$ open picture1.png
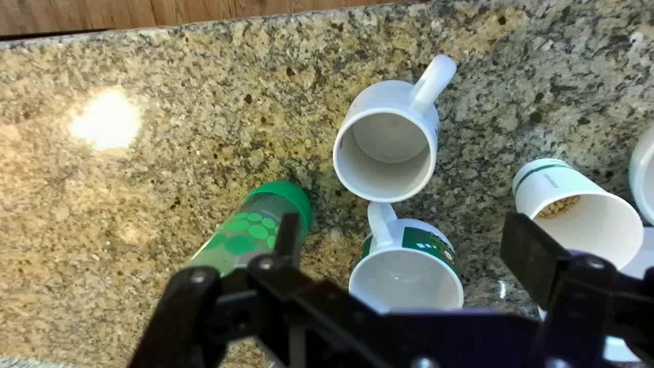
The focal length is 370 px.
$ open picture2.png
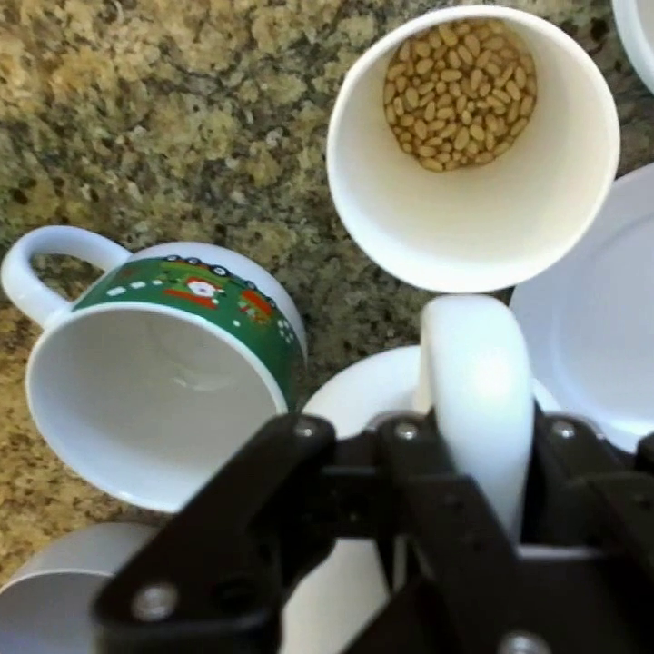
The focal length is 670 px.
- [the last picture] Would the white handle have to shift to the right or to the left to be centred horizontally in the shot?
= right
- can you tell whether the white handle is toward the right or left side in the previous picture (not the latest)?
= right
